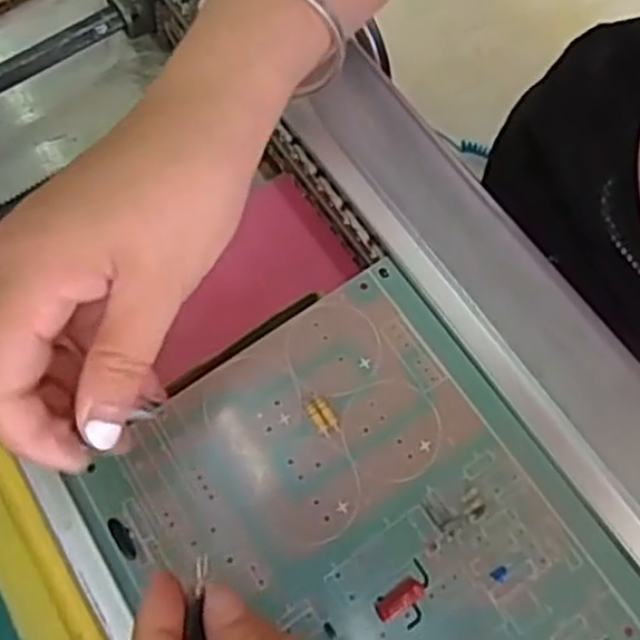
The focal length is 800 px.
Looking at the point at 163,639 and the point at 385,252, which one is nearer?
the point at 163,639

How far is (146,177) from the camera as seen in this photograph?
0.745 ft

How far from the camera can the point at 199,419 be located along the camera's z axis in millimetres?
304

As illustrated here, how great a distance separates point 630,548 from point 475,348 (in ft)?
0.273

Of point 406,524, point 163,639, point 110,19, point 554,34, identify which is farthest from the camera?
point 554,34

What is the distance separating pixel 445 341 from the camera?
0.314 meters

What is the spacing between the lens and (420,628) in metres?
0.284

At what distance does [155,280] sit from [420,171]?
0.134m

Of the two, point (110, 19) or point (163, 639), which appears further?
point (110, 19)

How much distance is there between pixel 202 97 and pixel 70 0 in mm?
319

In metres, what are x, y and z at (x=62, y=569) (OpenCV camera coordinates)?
(-0.086, 0.081, 0.281)

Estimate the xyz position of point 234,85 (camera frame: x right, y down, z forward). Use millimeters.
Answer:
(-27, -73, 241)

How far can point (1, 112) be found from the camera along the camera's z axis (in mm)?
463

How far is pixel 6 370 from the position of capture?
226 millimetres

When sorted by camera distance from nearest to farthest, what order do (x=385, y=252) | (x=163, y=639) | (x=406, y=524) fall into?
(x=163, y=639) < (x=406, y=524) < (x=385, y=252)

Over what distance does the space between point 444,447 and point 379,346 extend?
4.4cm

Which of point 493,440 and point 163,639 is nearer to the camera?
point 163,639

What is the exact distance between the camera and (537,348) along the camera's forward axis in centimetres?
29.9

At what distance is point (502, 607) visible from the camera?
0.937 ft

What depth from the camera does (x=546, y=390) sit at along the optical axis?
11.67 inches

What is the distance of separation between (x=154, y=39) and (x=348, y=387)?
28.0cm

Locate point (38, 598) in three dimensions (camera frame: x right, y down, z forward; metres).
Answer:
(-0.092, 0.089, 0.277)

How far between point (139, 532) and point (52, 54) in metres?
0.284
